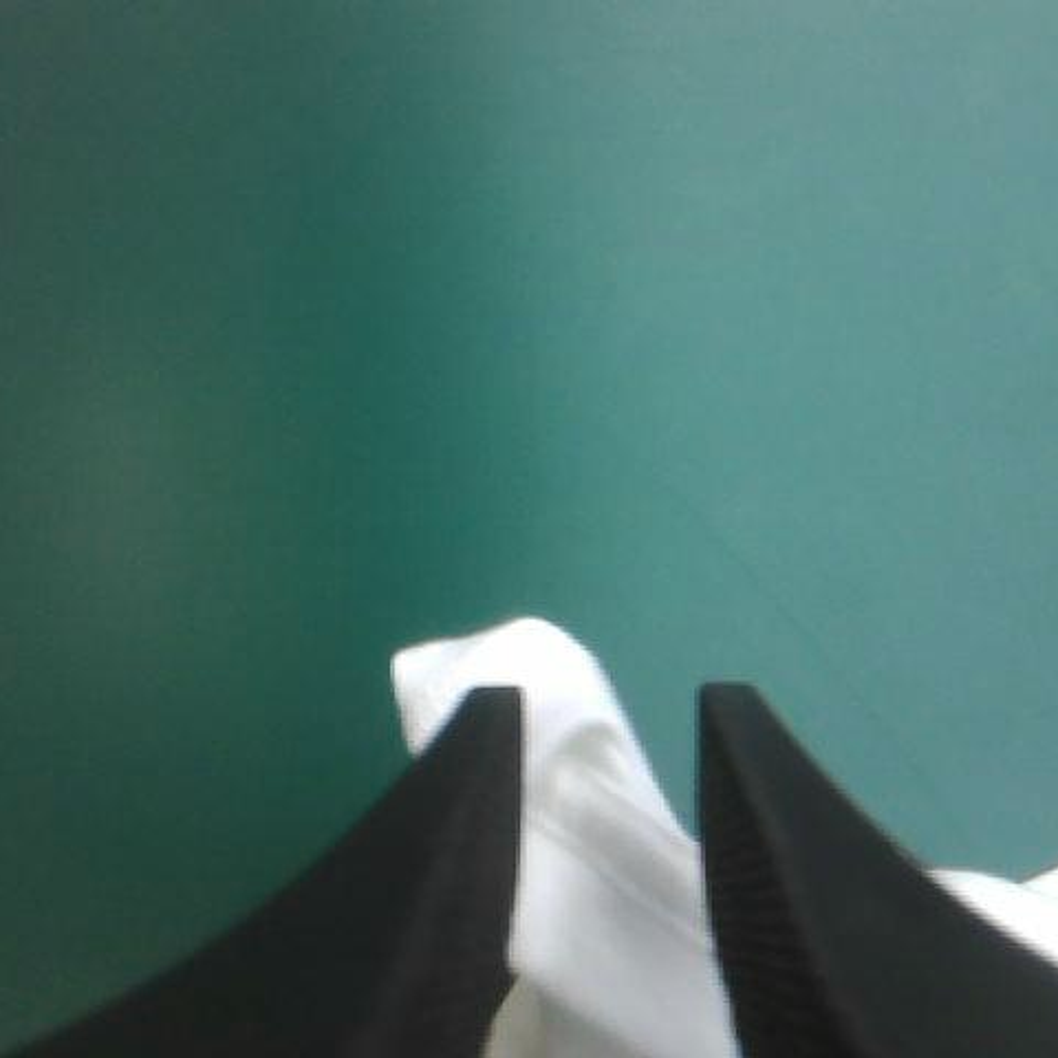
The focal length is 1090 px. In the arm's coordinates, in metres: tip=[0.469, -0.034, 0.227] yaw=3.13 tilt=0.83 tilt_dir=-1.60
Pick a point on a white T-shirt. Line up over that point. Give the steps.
White T-shirt: at (598, 904)
Where the gripper would land: (616, 890)
Offset right in the image ≈ -0.004 m
Offset up in the image ≈ -0.003 m
Image right, in the arm's axes = (cos(yaw), sin(yaw)) = (cos(3.13), sin(3.13)) = (-1.000, 0.012)
Image up, in the arm's axes = (-sin(yaw), cos(yaw)) = (-0.012, -1.000)
Move = offset right × image right + offset up × image up = -0.004 × (-1.000, 0.012) + (-0.003) × (-0.012, -1.000) = (0.004, 0.003) m
Goal = tip + move = (0.469, -0.034) + (0.004, 0.003) = (0.473, -0.031) m
Distance to move = √(0.004² + 0.003²) = 0.005 m
Lined up already (within 0.02 m)? 0.005 < 0.02, so yes
